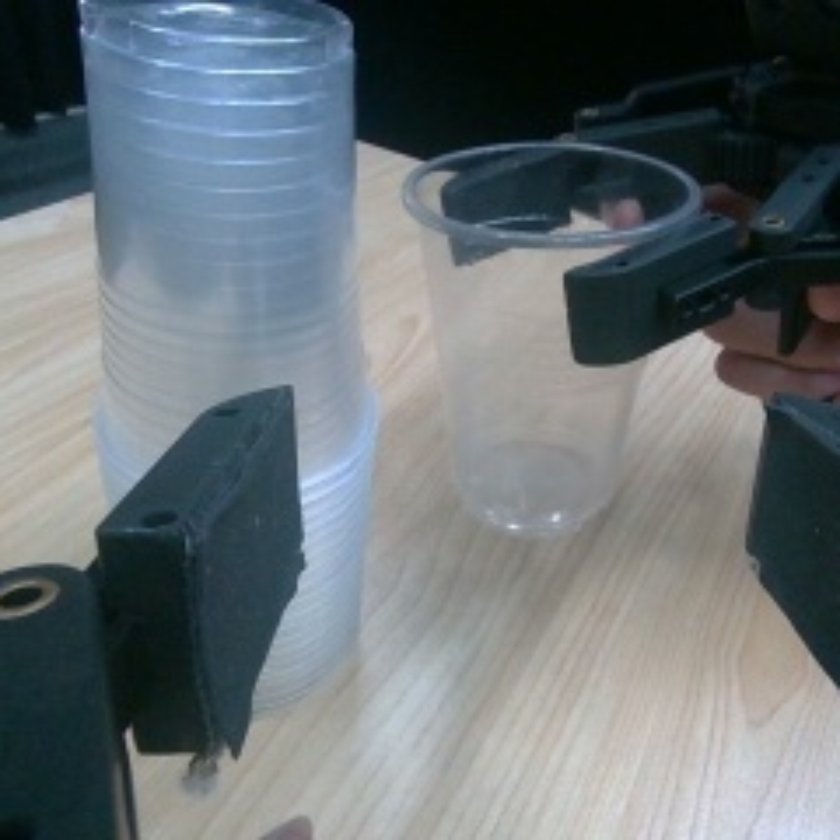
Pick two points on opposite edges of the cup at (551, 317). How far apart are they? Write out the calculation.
Physical size ~ 11.2 cm
Opposite edges: (551, 141), (551, 533)
Size in the image = 533 - 141 = 392 px
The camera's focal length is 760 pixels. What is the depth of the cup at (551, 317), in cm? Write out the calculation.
Depth = focal length * physical size / size in the image = 760 * 11.2 / 392 = 21.7 cm
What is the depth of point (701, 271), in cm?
16.5
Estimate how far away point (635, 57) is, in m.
1.00
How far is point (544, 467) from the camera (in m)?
0.21
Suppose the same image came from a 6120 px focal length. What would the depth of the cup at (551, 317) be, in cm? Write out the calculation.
Depth = focal length * physical size / size in the image = 6120 * 11.2 / 392 = 174.9 cm
